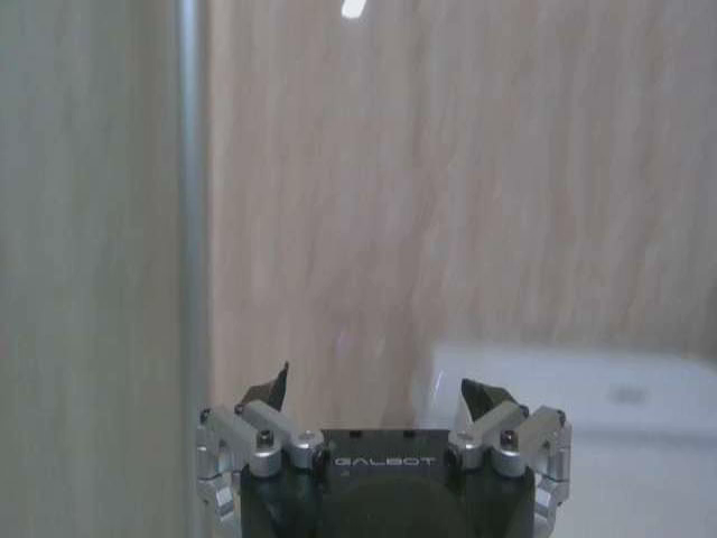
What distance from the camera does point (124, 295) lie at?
1.876 feet

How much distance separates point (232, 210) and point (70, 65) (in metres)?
0.295

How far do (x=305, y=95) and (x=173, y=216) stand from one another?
0.254 meters

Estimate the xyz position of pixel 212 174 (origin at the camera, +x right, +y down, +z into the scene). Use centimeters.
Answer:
(-24.4, -13.0, 59.3)

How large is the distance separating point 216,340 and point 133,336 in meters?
0.123

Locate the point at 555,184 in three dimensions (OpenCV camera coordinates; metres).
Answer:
(0.324, -0.119, 0.599)

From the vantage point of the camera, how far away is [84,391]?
0.578m

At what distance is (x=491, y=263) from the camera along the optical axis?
0.609 metres

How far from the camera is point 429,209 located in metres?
0.610

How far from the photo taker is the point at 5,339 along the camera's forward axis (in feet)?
1.915

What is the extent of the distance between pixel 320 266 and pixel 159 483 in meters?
0.364

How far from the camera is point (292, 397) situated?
2.033ft

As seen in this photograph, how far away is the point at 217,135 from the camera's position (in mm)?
592

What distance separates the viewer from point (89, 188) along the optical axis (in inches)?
22.42

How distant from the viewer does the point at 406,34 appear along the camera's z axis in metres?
0.594

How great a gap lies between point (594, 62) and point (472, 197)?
0.259 metres

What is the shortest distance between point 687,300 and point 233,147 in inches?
30.61

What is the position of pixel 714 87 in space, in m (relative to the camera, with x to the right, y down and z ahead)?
(0.573, -0.234, 0.579)
